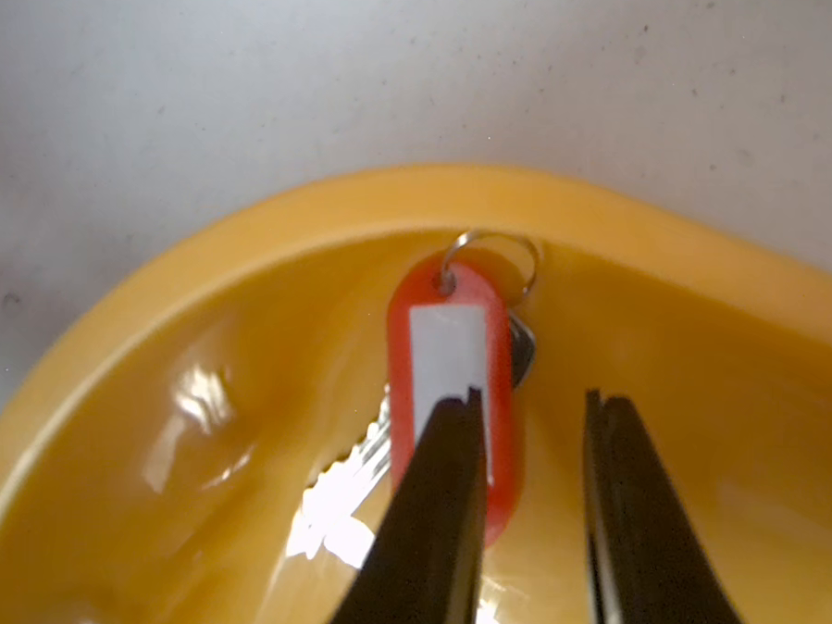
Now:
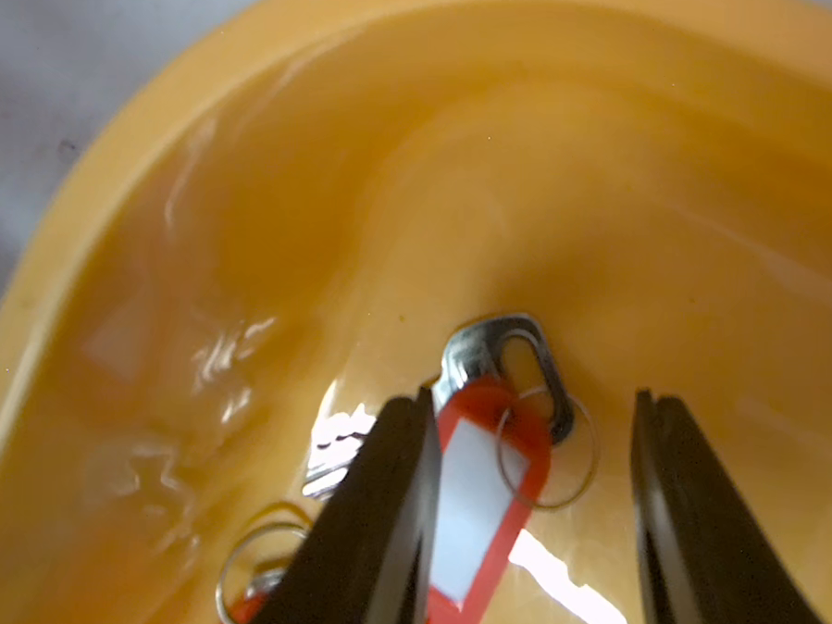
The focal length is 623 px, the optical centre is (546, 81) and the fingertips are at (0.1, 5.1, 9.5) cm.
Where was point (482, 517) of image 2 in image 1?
out of view
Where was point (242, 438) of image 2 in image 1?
[190, 607]
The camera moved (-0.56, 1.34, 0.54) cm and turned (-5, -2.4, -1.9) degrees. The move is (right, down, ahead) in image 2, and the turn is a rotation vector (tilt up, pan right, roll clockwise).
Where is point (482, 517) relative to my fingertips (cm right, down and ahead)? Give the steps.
In image 1: out of view, so can't triangulate
Depth by eye ≈ 10.4 cm
Right of the camera ≈ -1.1 cm
Down from the camera ≈ 6.8 cm
Offset = (right, down, depth) − fingertips = (-1.1, 6.8, 10.4) − (0.1, 5.1, 9.5) = (-1.2, 1.7, 0.9) cm
Would the fingertips close on that exact spot? no
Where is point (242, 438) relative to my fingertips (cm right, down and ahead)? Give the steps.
In image 1: (190, 607)
Lens distortion: small, but non-square pixels can throw off triangulation
Depth by eye ≈ 11.2 cm
Right of the camera ≈ -5.5 cm
Down from the camera ≈ 6.0 cm
Offset = (right, down, depth) − fingertips = (-5.5, 6.0, 11.2) − (0.1, 5.1, 9.5) = (-5.6, 0.9, 1.7) cm
Would the fingertips close on that exact spot? no
